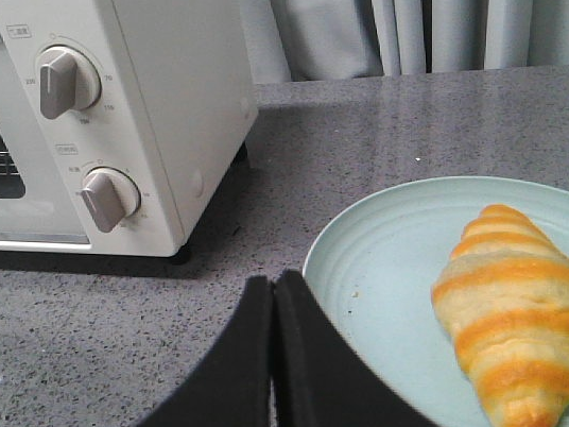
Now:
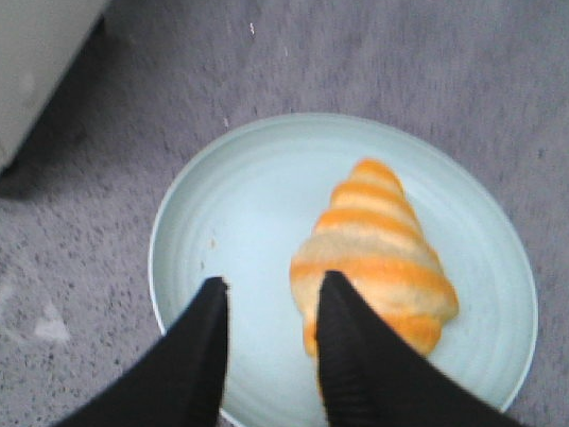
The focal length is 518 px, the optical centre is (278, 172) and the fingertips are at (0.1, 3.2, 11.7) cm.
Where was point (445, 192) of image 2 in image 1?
out of view
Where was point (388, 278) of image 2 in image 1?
[524, 275]
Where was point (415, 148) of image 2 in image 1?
[537, 191]
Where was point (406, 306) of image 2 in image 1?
[550, 300]
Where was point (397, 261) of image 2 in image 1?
[531, 261]
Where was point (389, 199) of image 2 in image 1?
[515, 223]
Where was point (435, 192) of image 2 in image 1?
out of view
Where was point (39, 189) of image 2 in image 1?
[209, 270]
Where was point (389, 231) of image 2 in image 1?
[519, 243]
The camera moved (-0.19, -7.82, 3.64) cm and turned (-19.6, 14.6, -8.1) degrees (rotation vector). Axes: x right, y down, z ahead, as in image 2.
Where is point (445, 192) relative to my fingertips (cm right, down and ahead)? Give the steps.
Same point in image 1: out of view, so can't triangulate
Estimated depth ≈ 32.3 cm
Right of the camera = (x - centre x) * depth / focal length = (445 - 278) * 32.3 / 518 = 10.4 cm
Down from the camera = (y - centre y) * depth / focal length = (192 - 172) * 32.3 / 518 = 1.2 cm
Offset = (right, down, depth) - fingertips = (10.4, 1.2, 32.3) - (0.1, 3.2, 11.7) = (10.3, -2.0, 20.6) cm
If I closed now, would that point be between the fingertips? no
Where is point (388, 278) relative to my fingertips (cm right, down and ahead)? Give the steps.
Same point in image 1: (524, 275)
Lens distortion: small
Corrected for the turn = (524, 275) rotated by (19.6, -14.6, 8.1) degrees = (371, 116)
Disparity in y = 116 - 278 = -162 px
Pixels from centre = 116 - 172 = -56 px
Depth = (focal length * move down - pixels from centre * move ahead) / disparity = (518 * (-7.82) - (-56) * 3.64) / (-162) = (-4050.76 - (-203.84)) / (-162) = -3846.92 / (-162) = 23.7 cm
Right of the camera = (x - centre x) * depth / focal length = (388 - 278) * 23.7 / 518 = 5.0 cm
Down from the camera = (y - centre y) * depth / focal length = (278 - 172) * 23.7 / 518 = 4.8 cm
Offset = (right, down, depth) - fingertips = (5.0, 4.8, 23.7) - (0.1, 3.2, 11.7) = (4.9, 1.6, 12.0) cm
If I closed now, would that point be between the fingertips? no
